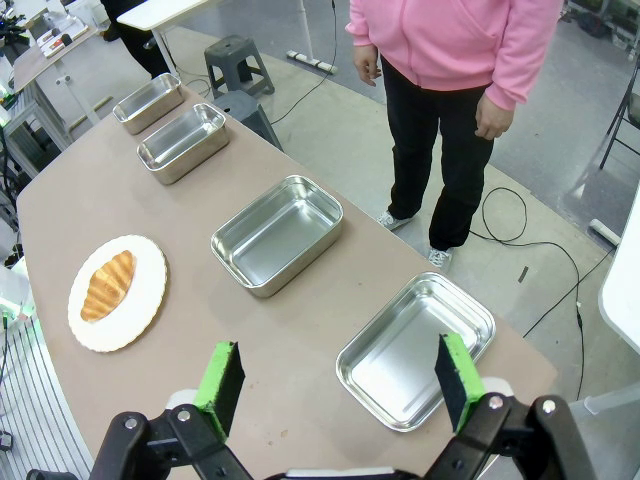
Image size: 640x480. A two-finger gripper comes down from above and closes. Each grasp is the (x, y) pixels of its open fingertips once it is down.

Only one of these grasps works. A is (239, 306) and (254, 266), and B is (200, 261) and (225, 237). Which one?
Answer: A

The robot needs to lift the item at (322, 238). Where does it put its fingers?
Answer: [[223, 278], [243, 266]]

